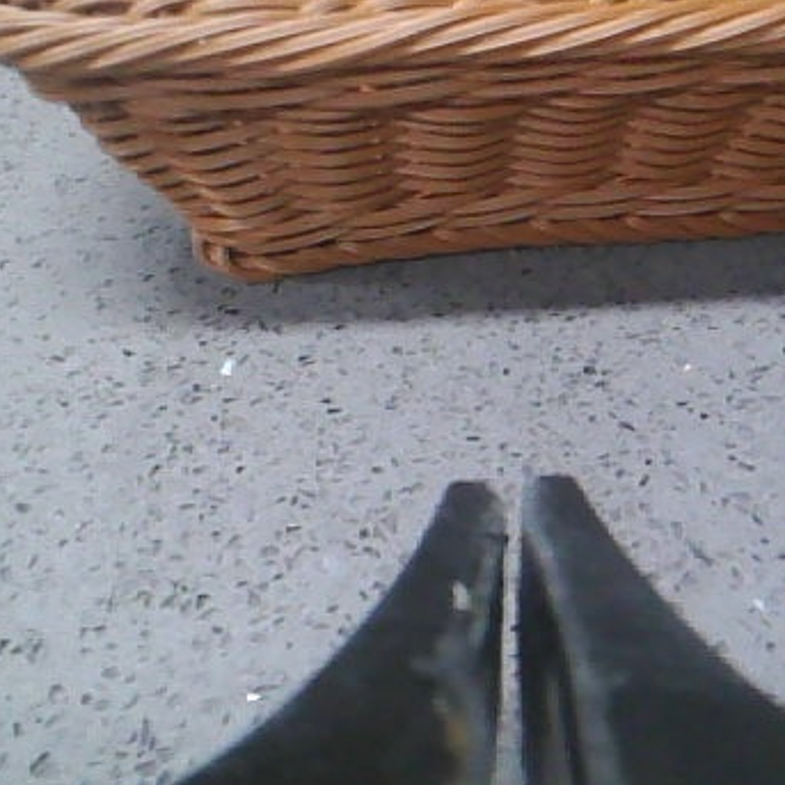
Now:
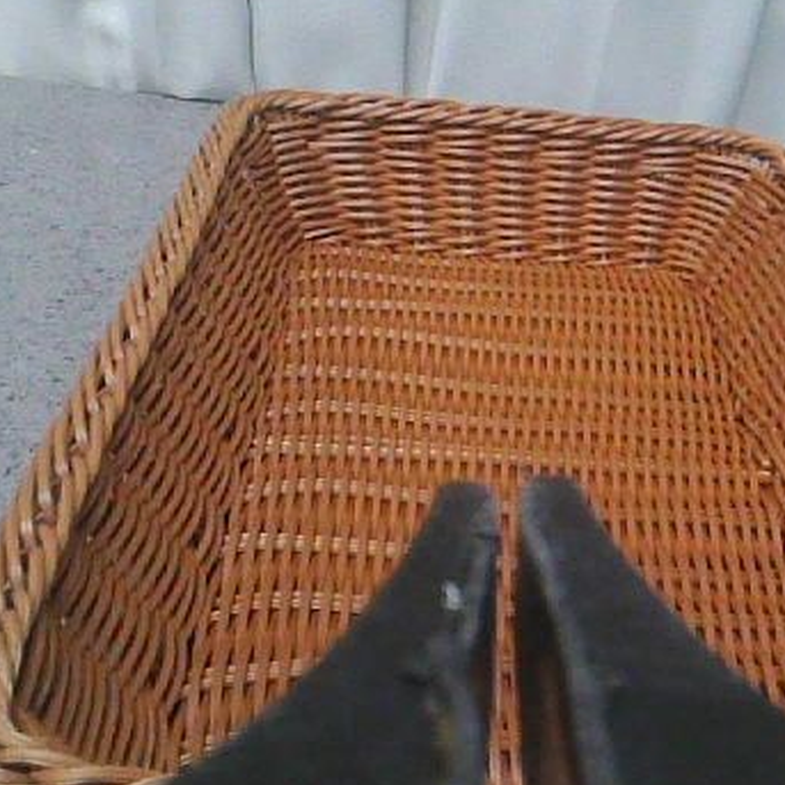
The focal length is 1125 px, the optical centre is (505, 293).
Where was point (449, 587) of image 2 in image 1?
on the gripper
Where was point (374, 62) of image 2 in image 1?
out of view
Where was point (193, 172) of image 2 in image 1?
out of view
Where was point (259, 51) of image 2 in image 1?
out of view
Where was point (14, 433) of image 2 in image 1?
hidden
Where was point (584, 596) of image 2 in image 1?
on the gripper
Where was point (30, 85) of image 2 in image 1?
out of view
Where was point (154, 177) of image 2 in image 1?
out of view
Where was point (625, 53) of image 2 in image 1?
out of view
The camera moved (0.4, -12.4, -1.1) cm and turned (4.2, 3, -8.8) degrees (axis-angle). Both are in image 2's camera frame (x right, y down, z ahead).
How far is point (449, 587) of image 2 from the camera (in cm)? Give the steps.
Same point in image 1: it moves with the camera, so can't triangulate
Depth by eye ≈ 8.3 cm
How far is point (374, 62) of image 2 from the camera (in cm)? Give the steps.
Same point in image 1: out of view, so can't triangulate
Depth by eye ≈ 60.2 cm
